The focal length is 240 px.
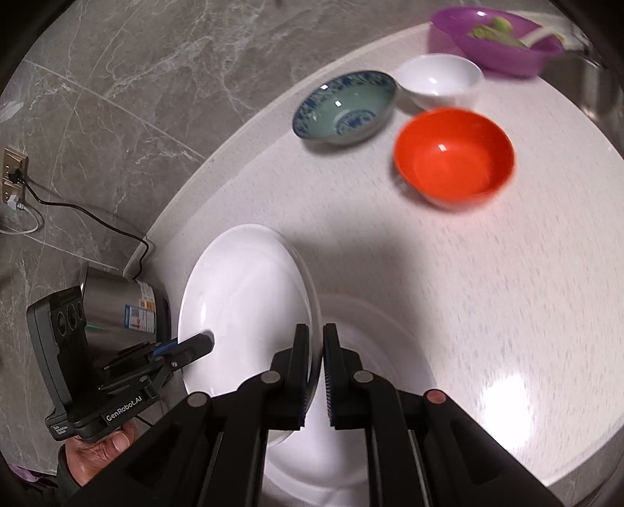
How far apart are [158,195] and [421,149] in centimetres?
50.6

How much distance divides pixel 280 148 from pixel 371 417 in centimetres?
42.8

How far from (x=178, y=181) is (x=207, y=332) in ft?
1.236

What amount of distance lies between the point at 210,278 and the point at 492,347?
272 mm

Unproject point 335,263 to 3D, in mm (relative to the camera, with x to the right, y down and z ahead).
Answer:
(29, -2, 278)

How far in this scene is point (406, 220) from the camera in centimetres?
24.5

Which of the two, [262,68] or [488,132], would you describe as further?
[262,68]

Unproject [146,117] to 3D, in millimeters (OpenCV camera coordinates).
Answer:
(-285, -254, 278)

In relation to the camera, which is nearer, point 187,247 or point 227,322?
point 227,322

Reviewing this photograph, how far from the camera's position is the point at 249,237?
0.576ft

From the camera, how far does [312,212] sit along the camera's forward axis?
315 millimetres

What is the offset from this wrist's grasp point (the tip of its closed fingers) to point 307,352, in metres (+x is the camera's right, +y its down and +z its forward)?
(-0.003, 0.005, -0.020)

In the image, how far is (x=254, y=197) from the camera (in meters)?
0.391

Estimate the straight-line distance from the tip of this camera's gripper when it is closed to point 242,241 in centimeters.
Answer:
9.4

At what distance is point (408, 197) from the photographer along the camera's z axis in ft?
0.820

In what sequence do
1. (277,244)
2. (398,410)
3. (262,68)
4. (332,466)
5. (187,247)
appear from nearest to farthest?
1. (398,410)
2. (277,244)
3. (332,466)
4. (262,68)
5. (187,247)

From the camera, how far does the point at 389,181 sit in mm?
267

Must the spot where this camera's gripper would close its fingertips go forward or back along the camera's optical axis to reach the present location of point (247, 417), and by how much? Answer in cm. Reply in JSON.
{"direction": "back", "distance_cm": 6.8}

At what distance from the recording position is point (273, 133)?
1.295 ft

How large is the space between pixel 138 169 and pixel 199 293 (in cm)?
36.0

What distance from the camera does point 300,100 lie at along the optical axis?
35.0 cm

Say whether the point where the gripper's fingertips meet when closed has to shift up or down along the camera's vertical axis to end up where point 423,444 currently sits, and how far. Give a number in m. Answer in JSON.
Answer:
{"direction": "down", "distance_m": 0.022}

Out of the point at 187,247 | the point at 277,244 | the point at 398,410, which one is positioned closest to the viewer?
the point at 398,410

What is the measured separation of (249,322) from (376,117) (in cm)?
27.1

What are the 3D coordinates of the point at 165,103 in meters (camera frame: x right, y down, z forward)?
(-0.244, -0.270, 0.275)

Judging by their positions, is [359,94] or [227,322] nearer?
[227,322]

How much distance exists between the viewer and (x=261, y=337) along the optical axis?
192 mm
